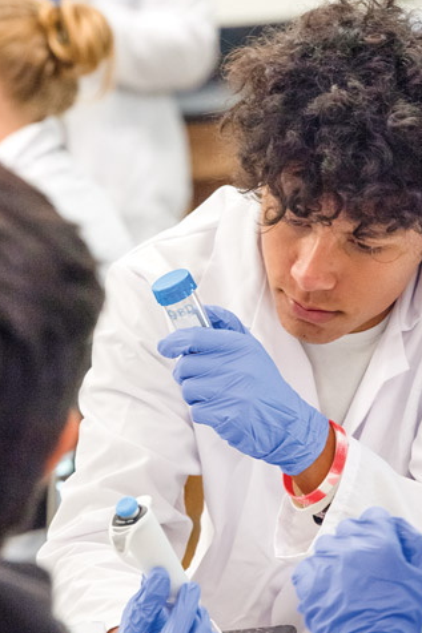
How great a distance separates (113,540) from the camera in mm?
2380

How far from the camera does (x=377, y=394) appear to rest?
3129 mm

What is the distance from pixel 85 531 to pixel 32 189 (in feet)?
4.55

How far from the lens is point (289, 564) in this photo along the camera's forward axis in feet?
9.99

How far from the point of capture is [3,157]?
4.26m

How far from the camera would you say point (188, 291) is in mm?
2750

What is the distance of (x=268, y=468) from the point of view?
10.2 feet

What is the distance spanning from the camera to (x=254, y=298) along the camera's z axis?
10.5ft

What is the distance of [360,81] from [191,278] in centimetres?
30

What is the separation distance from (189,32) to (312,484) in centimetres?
365

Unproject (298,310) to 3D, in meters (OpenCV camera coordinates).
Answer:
(0.10, -0.01, 3.03)

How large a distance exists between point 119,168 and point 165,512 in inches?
140

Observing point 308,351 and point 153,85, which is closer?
point 308,351

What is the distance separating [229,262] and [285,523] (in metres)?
0.46

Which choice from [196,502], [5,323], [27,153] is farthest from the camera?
[27,153]

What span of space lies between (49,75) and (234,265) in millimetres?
1419

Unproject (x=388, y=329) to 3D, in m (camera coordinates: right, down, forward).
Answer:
(0.21, 0.02, 3.18)

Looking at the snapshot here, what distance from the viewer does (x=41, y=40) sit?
177 inches

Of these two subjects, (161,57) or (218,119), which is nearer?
(218,119)

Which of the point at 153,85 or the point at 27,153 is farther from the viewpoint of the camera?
the point at 153,85

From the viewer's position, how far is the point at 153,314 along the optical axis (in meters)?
3.08

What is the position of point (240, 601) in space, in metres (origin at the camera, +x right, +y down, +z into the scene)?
(0.03, 0.34, 3.09)

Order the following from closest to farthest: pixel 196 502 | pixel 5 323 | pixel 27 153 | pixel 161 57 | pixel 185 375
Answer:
pixel 5 323 < pixel 185 375 < pixel 196 502 < pixel 27 153 < pixel 161 57
